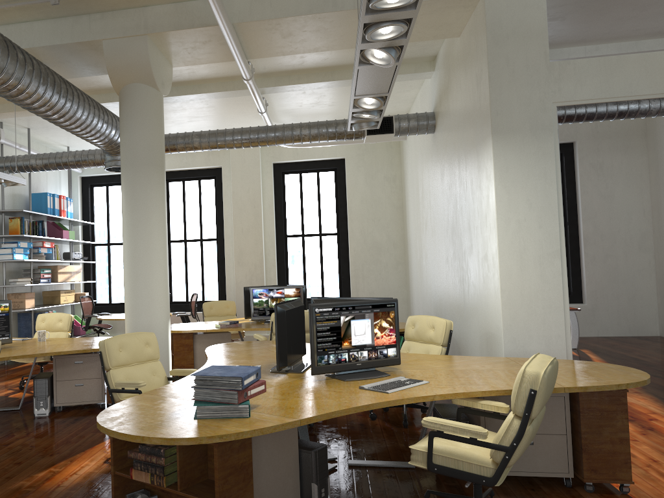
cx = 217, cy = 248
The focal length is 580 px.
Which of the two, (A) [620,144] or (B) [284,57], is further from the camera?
(A) [620,144]

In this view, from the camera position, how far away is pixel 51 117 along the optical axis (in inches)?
251

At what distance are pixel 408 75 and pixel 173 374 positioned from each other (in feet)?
18.9

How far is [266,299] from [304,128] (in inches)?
105

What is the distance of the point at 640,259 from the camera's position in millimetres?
11362

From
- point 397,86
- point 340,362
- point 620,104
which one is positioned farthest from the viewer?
point 397,86

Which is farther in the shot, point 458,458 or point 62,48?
point 62,48

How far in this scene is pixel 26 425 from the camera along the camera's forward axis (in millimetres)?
6040

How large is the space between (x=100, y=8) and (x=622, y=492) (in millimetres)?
6240

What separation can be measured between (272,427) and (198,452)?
0.50 meters

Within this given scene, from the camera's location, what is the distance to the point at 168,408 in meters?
3.44

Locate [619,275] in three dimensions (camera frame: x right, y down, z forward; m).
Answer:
(7.99, 0.53, 11.42)

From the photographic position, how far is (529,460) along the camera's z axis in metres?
3.94

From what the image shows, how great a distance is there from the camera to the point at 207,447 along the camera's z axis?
3261 mm

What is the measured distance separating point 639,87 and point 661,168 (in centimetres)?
731

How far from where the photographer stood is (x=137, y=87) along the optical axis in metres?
6.51

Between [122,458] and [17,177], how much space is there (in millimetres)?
5552

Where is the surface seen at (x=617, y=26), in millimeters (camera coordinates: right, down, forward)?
(5014, -2780, 7199)

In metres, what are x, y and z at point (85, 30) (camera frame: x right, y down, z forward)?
(-1.45, -2.42, 6.35)

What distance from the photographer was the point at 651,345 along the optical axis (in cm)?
1003

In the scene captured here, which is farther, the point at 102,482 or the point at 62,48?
the point at 62,48

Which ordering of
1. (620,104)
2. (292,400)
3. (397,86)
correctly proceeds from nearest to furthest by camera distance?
1. (292,400)
2. (620,104)
3. (397,86)

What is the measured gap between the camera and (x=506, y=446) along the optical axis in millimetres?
2980
